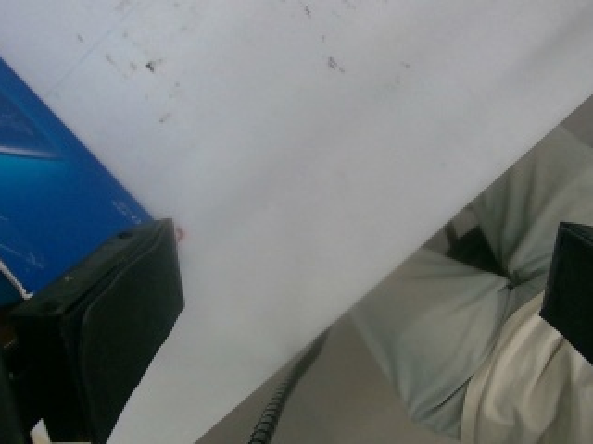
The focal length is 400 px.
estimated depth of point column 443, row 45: 31.6 centimetres
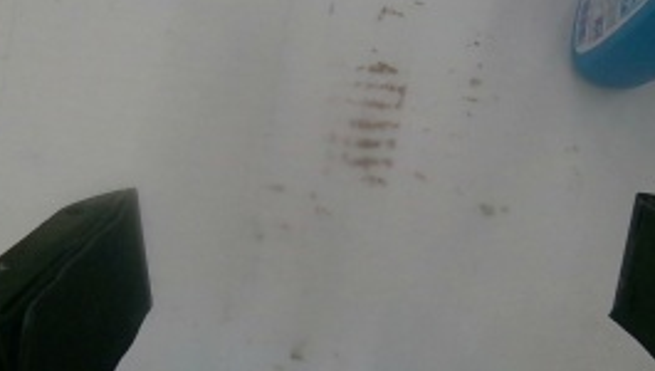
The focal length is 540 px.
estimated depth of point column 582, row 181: 30.9 centimetres
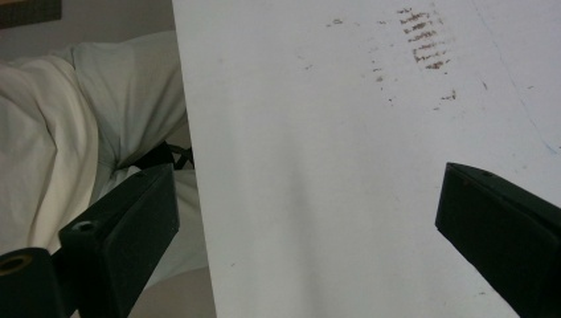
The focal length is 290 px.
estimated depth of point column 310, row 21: 29.1 centimetres
